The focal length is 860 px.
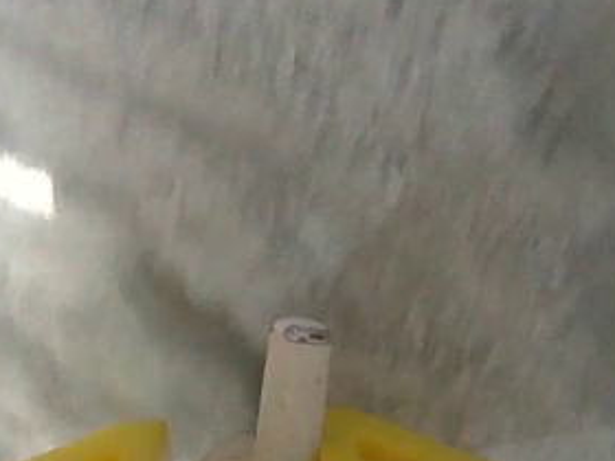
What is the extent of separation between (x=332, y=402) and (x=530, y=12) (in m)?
0.05

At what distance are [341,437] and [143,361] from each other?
23 millimetres

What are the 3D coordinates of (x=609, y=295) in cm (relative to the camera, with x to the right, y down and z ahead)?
(3.0, 0.6, 8.9)

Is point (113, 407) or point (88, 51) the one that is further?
point (113, 407)

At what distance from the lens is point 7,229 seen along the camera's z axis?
0.284 ft

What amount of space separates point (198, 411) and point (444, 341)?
0.093ft

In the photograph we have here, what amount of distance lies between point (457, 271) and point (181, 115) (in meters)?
0.03

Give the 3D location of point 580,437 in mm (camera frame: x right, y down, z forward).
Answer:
(29, 22, 98)

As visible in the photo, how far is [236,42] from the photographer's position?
0.250 ft

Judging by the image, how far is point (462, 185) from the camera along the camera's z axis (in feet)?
0.27

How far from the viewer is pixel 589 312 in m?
0.09

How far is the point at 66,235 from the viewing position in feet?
0.28

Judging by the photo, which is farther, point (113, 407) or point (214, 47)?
point (113, 407)

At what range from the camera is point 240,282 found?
89 mm

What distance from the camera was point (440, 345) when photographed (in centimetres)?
9.2

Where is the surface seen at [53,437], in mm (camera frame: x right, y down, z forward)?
(-30, 24, 101)

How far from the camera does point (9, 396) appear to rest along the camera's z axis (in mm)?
98

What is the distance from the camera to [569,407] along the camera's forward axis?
3.77 inches

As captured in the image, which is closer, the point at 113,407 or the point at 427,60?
the point at 427,60
